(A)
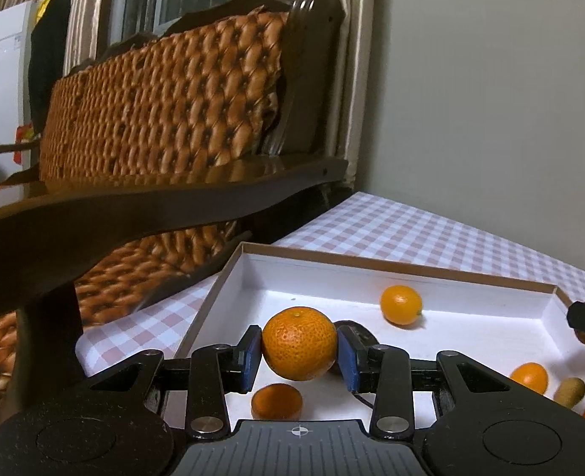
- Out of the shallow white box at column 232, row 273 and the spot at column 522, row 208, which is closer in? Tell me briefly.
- The shallow white box at column 232, row 273, it seems.
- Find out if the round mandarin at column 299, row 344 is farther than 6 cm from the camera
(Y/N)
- Y
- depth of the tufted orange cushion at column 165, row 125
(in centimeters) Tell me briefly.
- The camera is 61.3 cm from the tufted orange cushion at column 165, row 125.
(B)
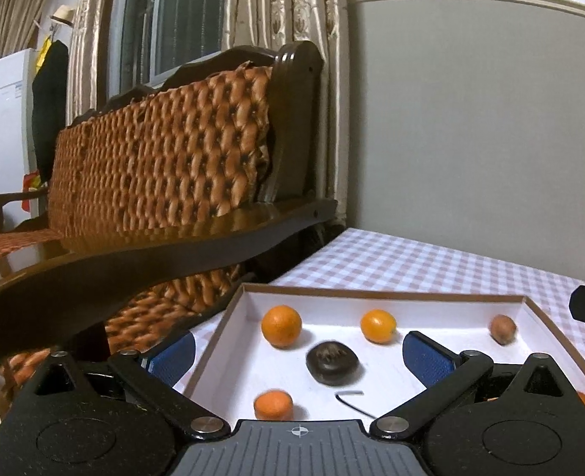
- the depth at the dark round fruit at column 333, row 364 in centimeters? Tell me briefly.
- It's 23.6 cm away.
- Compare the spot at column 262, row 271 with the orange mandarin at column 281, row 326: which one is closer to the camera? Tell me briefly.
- The closer one is the orange mandarin at column 281, row 326.
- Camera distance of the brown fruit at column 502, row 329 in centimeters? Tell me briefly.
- Around 26.9 cm.
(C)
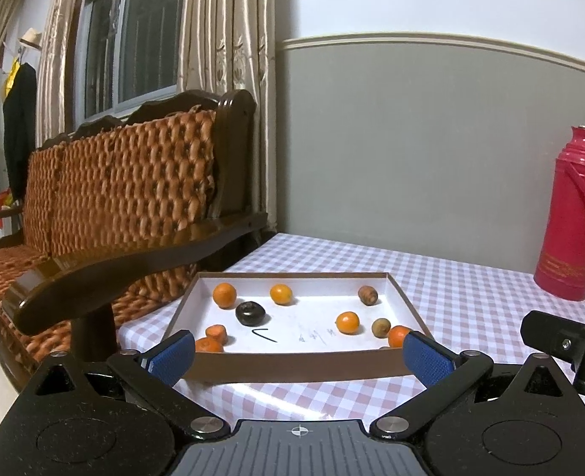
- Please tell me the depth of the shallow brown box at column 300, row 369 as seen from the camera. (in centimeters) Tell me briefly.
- That's 33.2 cm.
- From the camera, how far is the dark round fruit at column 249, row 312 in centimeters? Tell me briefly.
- Around 44.1 cm.
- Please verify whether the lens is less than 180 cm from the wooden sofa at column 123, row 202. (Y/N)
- Y
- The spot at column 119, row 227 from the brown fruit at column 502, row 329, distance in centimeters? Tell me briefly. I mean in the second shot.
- Around 92.8 cm.
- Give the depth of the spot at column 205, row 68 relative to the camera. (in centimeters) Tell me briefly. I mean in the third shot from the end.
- It's roughly 54.8 cm from the lens.
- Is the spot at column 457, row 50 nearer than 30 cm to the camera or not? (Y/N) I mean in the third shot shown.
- N
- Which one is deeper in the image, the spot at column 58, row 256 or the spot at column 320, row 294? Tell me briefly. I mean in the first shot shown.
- Probably the spot at column 320, row 294.
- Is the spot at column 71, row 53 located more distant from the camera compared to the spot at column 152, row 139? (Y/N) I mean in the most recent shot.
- Y
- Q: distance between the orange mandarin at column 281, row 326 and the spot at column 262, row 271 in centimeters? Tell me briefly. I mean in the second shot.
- It's about 26.5 cm.
